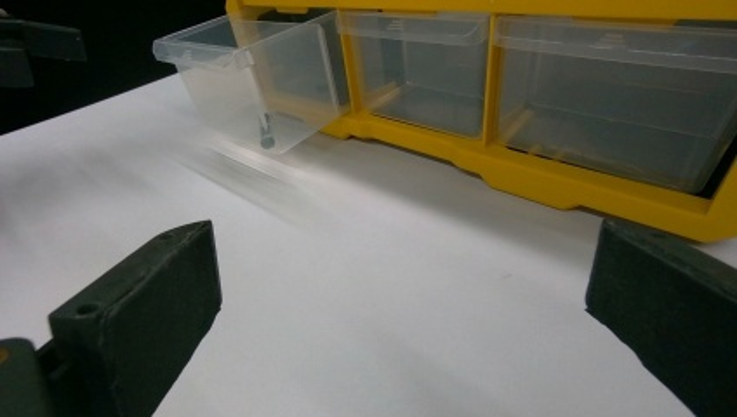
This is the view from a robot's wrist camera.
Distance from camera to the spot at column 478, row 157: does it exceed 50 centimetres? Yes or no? no
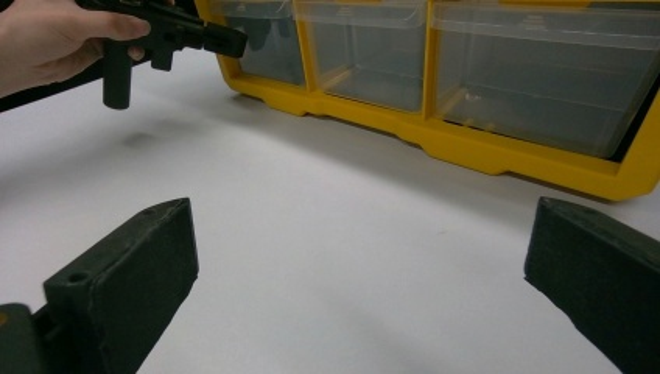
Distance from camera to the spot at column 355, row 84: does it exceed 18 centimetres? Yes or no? yes
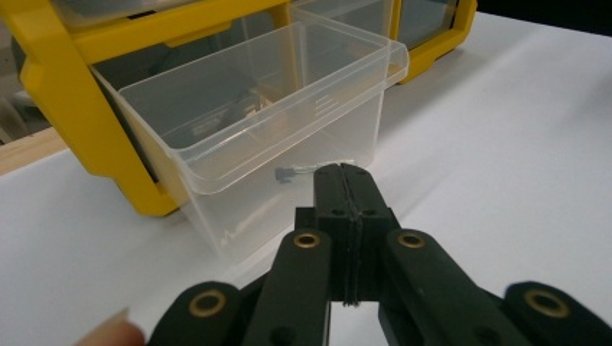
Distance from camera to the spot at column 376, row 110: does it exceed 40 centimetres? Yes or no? no
